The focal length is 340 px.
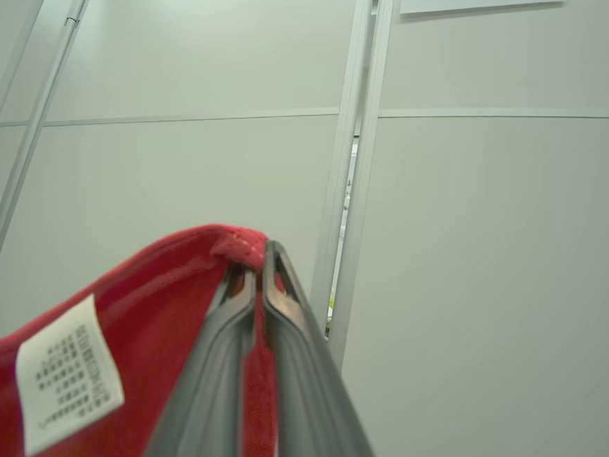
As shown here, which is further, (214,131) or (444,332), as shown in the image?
(214,131)

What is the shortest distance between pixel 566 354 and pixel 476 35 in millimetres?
578

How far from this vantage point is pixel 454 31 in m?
0.717

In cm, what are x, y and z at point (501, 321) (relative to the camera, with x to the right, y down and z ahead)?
(30.2, 14.5, 58.5)

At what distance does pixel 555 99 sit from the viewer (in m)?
0.647

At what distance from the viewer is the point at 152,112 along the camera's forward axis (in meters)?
0.851

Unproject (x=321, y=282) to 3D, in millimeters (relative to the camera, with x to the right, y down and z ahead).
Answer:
(29, 100, 655)

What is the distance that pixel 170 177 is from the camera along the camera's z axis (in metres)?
0.788

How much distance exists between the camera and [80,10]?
1.010m

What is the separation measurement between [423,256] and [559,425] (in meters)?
0.299

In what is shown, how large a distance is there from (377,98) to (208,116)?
39.0cm

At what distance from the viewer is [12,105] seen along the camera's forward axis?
36.75 inches

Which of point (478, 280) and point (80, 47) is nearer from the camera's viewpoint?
point (478, 280)

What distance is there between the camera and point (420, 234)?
63.9 cm

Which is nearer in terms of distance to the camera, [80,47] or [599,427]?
[599,427]

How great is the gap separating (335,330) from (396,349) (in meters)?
0.103

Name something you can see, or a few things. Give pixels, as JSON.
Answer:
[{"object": "care label", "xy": [67, 373]}]

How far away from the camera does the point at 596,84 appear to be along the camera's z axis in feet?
2.100
